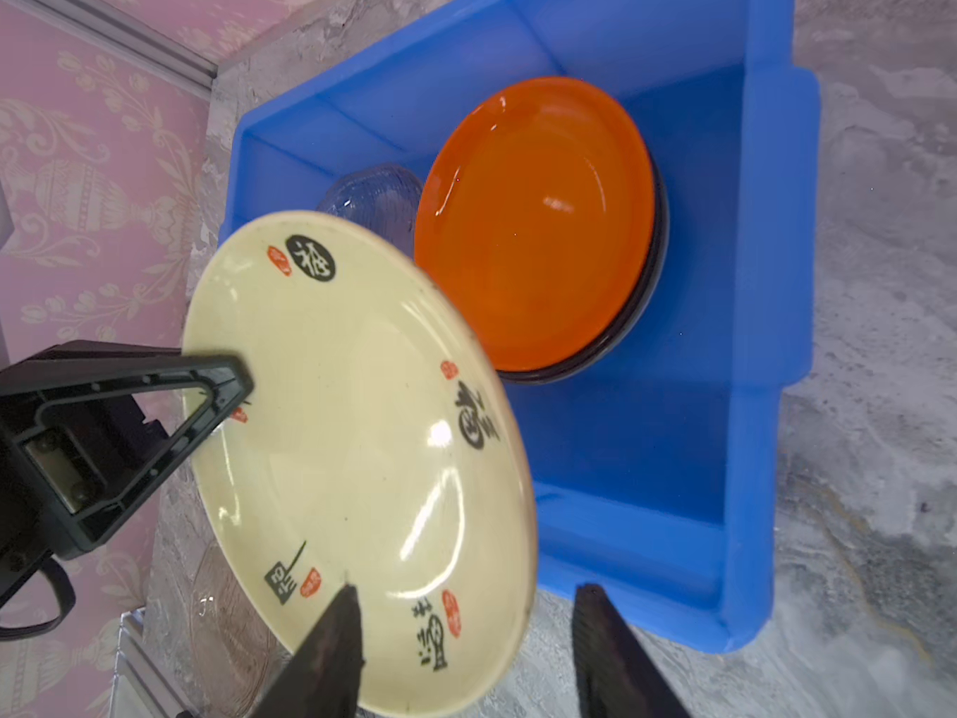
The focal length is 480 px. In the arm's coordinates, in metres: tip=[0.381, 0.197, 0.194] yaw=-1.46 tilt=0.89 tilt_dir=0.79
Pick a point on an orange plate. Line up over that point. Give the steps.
Orange plate: at (534, 230)
Going straight down, the gripper lands at: (537, 580)
Gap right in the picture ≈ -0.063 m
Gap up in the picture ≈ 0.143 m
Picture right, in the arm's axes = (cos(yaw), sin(yaw)) = (cos(-1.46), sin(-1.46)) = (0.111, -0.994)
Picture up, in the arm's axes = (-sin(yaw), cos(yaw)) = (0.994, 0.111)
Move = gap right · picture right + gap up · picture up = -0.063 · (0.111, -0.994) + 0.143 · (0.994, 0.111) = (0.135, 0.078) m
New position = tip + move = (0.381, 0.197) + (0.135, 0.078) = (0.516, 0.275) m
Distance to move = √(0.135² + 0.078²) = 0.156 m
Lined up already (within 0.02 m)? 0.156 ≥ 0.02, so no
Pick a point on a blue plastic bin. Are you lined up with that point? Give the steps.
Blue plastic bin: at (651, 12)
Going straight down, the gripper lands at: (537, 580)
Gap right in the picture ≈ 0.015 m
Gap up in the picture ≈ 0.211 m
Picture right, in the arm's axes = (cos(yaw), sin(yaw)) = (cos(-1.46), sin(-1.46)) = (0.111, -0.994)
Picture up, in the arm's axes = (-sin(yaw), cos(yaw)) = (0.994, 0.111)
Move = gap right · picture right + gap up · picture up = 0.015 · (0.111, -0.994) + 0.211 · (0.994, 0.111) = (0.211, 0.009) m
New position = tip + move = (0.381, 0.197) + (0.211, 0.009) = (0.592, 0.206) m
Distance to move = √(0.211² + 0.009²) = 0.211 m
Lined up (within 0.02 m)? 0.211 ≥ 0.02, so no
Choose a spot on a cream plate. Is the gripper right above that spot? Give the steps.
Cream plate: at (364, 477)
Going straight down, the gripper lands at: (537, 580)
Gap right in the picture ≈ -0.072 m
Gap up in the picture ≈ 0.020 m
Picture right, in the arm's axes = (cos(yaw), sin(yaw)) = (cos(-1.46), sin(-1.46)) = (0.111, -0.994)
Picture up, in the arm's axes = (-sin(yaw), cos(yaw)) = (0.994, 0.111)
Move = gap right · picture right + gap up · picture up = -0.072 · (0.111, -0.994) + 0.020 · (0.994, 0.111) = (0.012, 0.074) m
New position = tip + move = (0.381, 0.197) + (0.012, 0.074) = (0.393, 0.271) m
Distance to move = √(0.012² + 0.074²) = 0.075 m
Lined up (within 0.02 m)? 0.075 ≥ 0.02, so no
